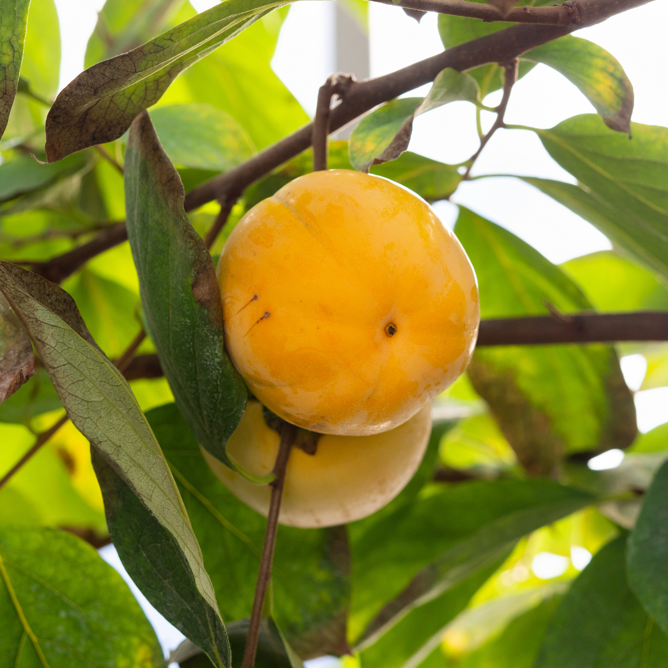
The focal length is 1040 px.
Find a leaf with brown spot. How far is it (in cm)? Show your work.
Position in the image: (178, 294)
Opposite edges: (135, 120), (229, 465)
Span in the image = √((229 − 135)² + (465 − 120)²) = 358 px
True span ≈ 9.8 cm
Distance = focal length × true span ÷ span in the image = 1040 × 9.8 ÷ 358 = 28.5 cm
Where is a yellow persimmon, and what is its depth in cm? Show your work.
Position in the image: (347, 302)
Opposite edges: (273, 195), (419, 408)
Span in the image = √((419 − 273)² + (408 − 195)²) = 258 px
True span ≈ 6.9 cm
Distance = focal length × true span ÷ span in the image = 1040 × 6.9 ÷ 258 = 27.8 cm
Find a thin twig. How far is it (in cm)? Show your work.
Position in the image: (500, 111)
Opposite edges: (466, 180), (517, 59)
Span in the image = √((517 − 466)² + (180 − 59)²) = 131 px
True span ≈ 4.0 cm
Distance = focal length × true span ÷ span in the image = 1040 × 4.0 ÷ 131 = 31.8 cm
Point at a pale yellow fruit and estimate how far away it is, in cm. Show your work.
Position in the image: (326, 471)
Opposite edges: (216, 475), (418, 465)
Span in the image = √((418 − 216)² + (475 − 465)²) = 202 px
True span ≈ 6.3 cm
Distance = focal length × true span ÷ span in the image = 1040 × 6.3 ÷ 202 = 32.4 cm
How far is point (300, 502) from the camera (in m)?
0.326
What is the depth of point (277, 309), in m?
0.273
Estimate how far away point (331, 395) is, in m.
0.276
